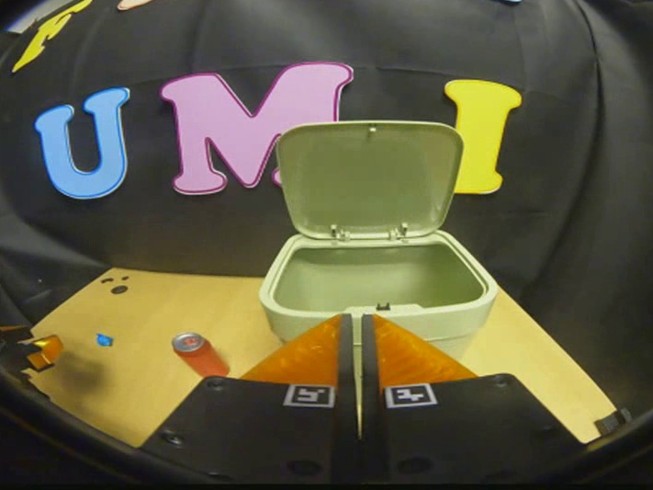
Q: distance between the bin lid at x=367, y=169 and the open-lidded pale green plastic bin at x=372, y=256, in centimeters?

~13.8cm

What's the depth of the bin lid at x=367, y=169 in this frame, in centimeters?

~35.0cm

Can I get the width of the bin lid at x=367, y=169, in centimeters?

~22.2cm

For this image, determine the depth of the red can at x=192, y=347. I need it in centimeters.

~34.3cm

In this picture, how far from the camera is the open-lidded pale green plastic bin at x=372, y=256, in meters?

~0.398m

